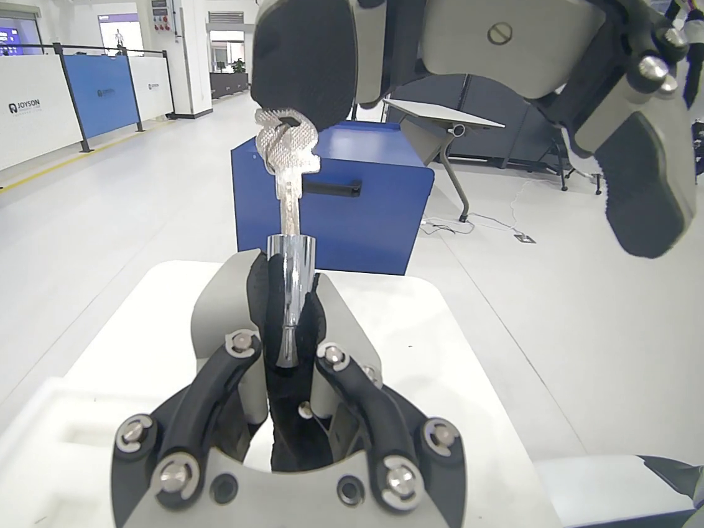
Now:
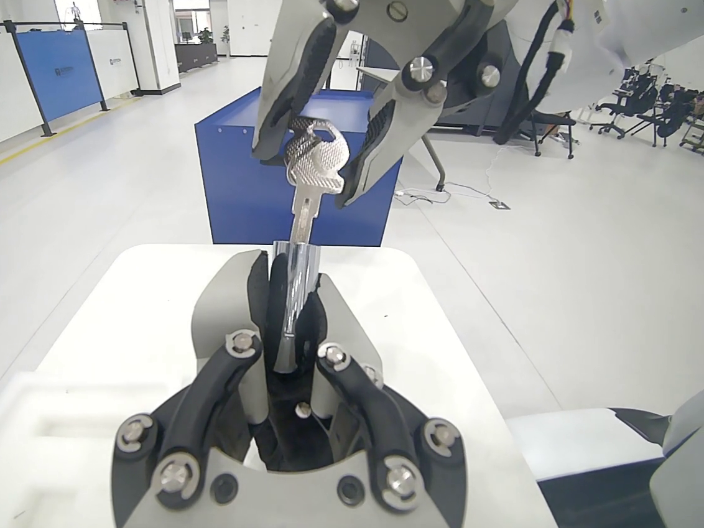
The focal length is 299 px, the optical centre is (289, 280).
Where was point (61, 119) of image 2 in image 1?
[99, 137]
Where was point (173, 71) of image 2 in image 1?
[206, 97]
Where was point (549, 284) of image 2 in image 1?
[576, 322]
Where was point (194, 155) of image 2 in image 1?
[222, 177]
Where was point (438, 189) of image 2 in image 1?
[462, 219]
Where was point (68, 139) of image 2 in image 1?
[105, 156]
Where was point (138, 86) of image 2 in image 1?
[173, 110]
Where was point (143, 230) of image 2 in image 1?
[169, 245]
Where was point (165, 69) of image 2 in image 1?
[199, 95]
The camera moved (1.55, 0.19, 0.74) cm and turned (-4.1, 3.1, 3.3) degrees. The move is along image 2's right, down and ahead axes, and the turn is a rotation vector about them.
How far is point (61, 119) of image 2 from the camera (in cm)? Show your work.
Same point in image 1: (99, 137)
Lens distortion: too large to triangulate
Depth by eye: about 400.0 cm
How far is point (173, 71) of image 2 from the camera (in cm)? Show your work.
Same point in image 1: (206, 97)
Lens distortion: too large to triangulate
Depth by eye: about 547.2 cm
